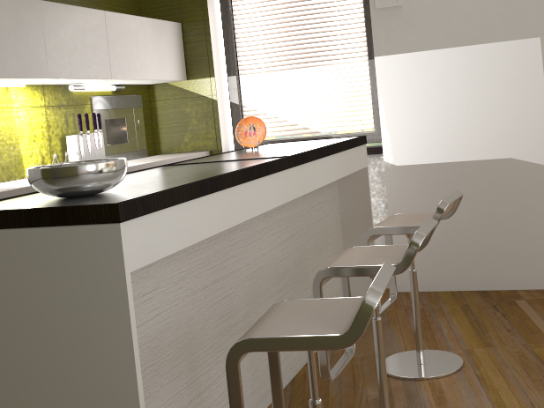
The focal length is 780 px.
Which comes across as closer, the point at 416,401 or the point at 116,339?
the point at 116,339

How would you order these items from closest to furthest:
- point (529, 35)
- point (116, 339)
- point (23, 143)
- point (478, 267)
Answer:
point (116, 339) → point (23, 143) → point (529, 35) → point (478, 267)

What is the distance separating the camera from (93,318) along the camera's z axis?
2.21m

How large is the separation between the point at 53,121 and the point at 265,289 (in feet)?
6.58

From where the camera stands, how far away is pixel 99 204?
2.21m

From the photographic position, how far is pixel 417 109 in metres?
5.24

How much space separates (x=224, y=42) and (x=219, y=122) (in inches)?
24.6

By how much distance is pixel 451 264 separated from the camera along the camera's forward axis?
5318 mm

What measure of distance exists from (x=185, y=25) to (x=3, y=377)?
3.96m

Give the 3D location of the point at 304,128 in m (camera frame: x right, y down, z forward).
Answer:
(0.25, -0.57, 5.85)

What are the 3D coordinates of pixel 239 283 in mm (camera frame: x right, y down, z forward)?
(-139, 339, 3402)

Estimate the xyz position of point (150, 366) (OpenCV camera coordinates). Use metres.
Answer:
(-0.40, 0.54, 2.67)

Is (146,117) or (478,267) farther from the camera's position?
(146,117)

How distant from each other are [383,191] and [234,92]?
1.40m

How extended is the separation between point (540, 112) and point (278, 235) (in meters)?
2.16

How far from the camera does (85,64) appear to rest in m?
4.64

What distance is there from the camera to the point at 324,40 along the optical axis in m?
5.69

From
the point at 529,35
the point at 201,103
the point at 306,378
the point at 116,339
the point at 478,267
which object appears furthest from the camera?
the point at 201,103

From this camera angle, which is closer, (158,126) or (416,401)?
(416,401)

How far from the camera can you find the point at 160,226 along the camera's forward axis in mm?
2345

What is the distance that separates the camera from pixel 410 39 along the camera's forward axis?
5.18m

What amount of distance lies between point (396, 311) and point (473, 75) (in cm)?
163

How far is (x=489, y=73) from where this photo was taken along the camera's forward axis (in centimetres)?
504
